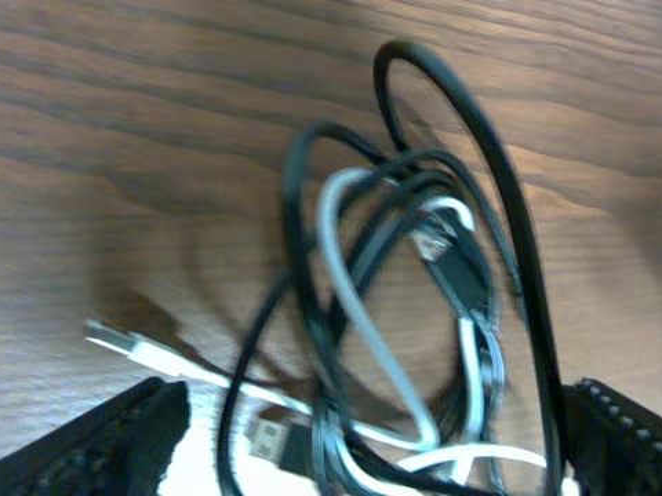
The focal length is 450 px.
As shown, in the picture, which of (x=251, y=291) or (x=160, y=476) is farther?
(x=251, y=291)

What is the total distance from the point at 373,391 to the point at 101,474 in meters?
0.117

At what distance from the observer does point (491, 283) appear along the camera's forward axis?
17.9 cm

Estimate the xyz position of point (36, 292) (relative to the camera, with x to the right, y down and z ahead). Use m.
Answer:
(-0.085, 0.013, 0.138)

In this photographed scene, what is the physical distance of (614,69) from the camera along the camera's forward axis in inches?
8.25

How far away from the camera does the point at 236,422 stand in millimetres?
155

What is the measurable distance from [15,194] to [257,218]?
0.069 m

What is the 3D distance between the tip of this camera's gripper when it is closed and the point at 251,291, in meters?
0.073

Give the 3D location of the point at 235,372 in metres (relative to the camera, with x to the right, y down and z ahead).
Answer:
(-0.031, 0.041, 0.152)

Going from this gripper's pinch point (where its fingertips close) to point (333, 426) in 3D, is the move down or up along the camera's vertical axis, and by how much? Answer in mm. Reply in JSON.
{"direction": "down", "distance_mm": 26}

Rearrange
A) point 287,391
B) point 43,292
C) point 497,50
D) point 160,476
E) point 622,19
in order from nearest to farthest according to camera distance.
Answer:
point 160,476
point 43,292
point 287,391
point 497,50
point 622,19

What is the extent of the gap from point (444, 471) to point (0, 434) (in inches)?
5.86

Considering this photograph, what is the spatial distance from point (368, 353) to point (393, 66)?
4.39 inches

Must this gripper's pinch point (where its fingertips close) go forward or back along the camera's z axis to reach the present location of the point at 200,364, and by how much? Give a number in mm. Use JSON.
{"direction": "forward", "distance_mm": 57}

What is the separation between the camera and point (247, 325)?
15.6cm

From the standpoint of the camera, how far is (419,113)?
0.176m

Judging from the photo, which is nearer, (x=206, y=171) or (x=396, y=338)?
(x=206, y=171)

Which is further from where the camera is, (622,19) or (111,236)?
(622,19)

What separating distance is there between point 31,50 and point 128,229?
0.058 meters

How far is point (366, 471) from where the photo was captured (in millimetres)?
150

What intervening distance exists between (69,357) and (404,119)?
0.140m

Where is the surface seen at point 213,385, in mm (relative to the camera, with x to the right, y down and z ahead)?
(-38, 45, 152)

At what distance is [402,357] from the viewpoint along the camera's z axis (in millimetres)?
174

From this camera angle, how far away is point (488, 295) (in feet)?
0.575

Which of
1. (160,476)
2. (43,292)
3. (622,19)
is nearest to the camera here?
(160,476)

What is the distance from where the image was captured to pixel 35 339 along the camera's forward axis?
138 mm

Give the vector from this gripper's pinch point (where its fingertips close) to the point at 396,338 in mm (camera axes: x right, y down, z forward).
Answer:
(18, 1, 78)
